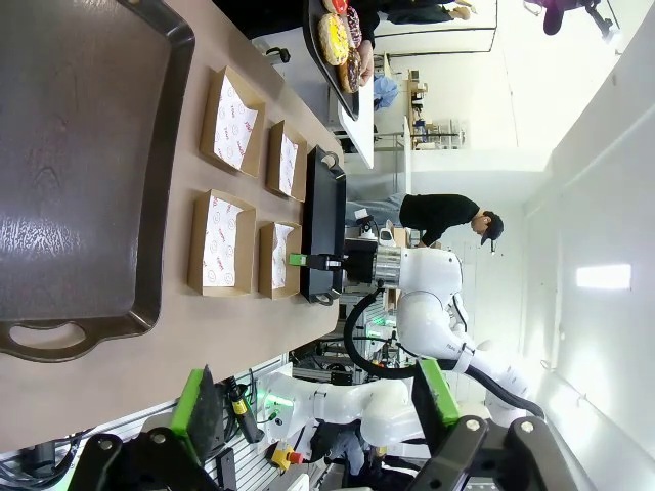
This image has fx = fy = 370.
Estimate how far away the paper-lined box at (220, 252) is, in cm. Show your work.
Actual size: about 15.5 cm
Edge pixels: (218, 295), (225, 193)
Size in pixels = sqrt((225 - 218)^2 + (295 - 193)^2) = 102 px
Distance = focal length * actual size / size in pixels = 370 * 15.5 / 102 = 56.2 cm
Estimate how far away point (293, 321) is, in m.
0.83
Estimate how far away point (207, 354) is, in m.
0.52
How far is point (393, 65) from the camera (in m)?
5.30
